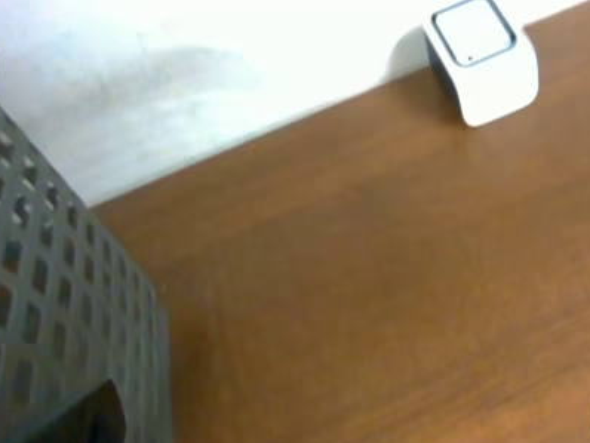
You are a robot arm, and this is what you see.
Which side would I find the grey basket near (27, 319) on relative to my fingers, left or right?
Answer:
left
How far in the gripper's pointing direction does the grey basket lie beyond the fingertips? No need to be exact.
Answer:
15 centimeters
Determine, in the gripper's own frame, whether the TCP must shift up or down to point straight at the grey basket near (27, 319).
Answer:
down
